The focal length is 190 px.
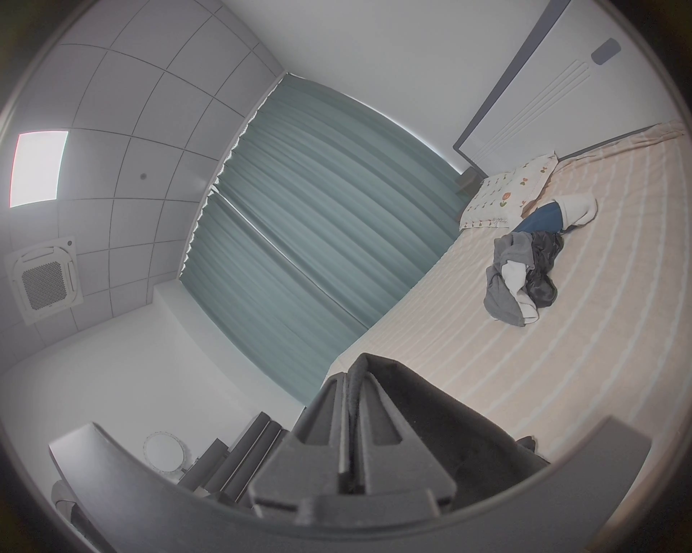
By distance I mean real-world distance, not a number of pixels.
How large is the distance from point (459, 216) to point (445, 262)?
65.0 cm

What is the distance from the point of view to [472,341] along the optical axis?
47.2 centimetres

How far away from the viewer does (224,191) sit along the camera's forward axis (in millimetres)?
1924

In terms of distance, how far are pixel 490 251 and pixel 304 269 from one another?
1610mm

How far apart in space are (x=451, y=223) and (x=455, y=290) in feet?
3.345

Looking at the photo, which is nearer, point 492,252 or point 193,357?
point 492,252

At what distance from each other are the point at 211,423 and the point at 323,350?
176.5cm

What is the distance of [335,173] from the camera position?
1.628 m

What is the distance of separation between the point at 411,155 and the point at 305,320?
198.6 cm

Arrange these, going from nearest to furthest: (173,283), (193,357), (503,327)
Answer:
(503,327)
(193,357)
(173,283)

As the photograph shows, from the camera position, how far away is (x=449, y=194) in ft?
4.789

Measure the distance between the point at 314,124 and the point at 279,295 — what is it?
1.869 m

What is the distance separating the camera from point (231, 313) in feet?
7.495

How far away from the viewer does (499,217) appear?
27.57 inches

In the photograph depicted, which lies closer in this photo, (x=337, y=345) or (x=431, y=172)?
(x=431, y=172)

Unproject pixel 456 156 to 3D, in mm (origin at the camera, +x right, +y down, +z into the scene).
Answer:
(889, -962, 1191)

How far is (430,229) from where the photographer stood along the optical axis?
1.562m

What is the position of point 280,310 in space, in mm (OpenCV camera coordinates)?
(-750, 388, 2085)

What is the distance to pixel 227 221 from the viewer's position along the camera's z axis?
6.554 feet

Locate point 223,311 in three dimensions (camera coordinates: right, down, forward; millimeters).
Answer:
(-1705, 478, 2317)

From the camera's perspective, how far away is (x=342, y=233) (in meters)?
1.739

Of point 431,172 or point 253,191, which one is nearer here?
point 431,172

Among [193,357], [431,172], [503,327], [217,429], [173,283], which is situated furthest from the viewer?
[173,283]
